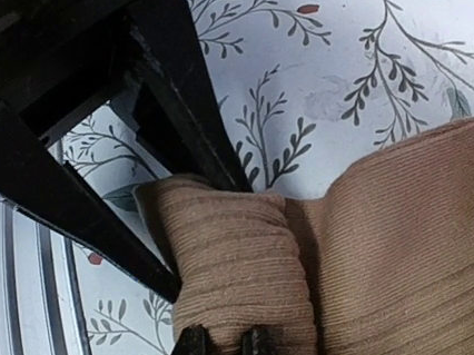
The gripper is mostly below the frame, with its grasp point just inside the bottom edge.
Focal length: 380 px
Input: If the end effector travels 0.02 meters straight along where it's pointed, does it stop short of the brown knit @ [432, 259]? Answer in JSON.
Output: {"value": false}
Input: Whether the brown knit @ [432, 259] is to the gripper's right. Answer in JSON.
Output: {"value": true}
